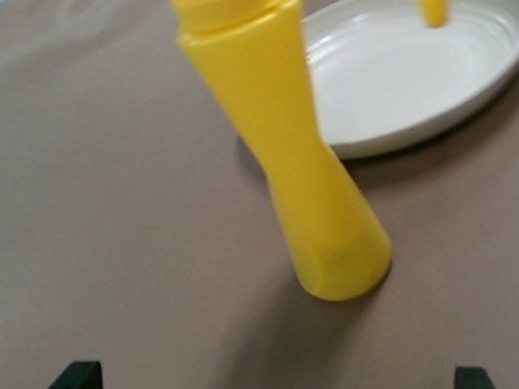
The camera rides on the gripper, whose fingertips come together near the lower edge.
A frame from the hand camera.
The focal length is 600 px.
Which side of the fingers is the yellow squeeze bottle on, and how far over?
1.5 centimeters to the left.

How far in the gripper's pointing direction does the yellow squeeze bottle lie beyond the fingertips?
4.1 centimeters ahead.

